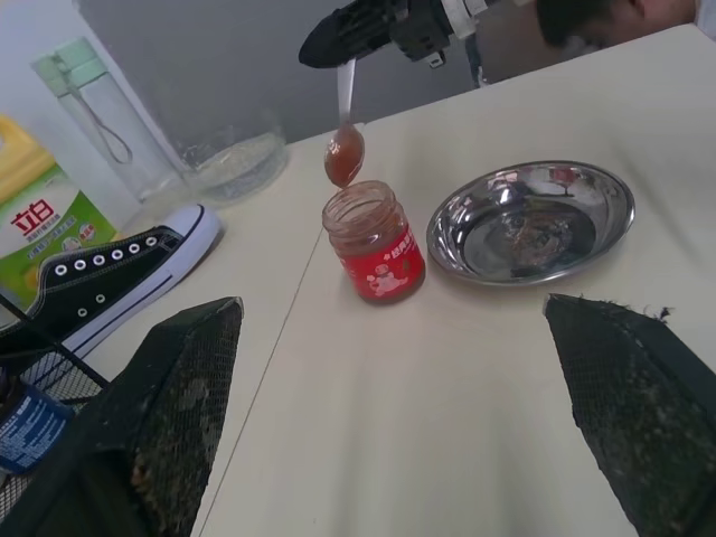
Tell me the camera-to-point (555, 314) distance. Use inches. 3.9 inches
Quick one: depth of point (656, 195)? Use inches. 12.2 inches
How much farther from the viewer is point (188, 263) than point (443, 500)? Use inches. 10.8 inches
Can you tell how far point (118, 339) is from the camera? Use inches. 17.7 inches
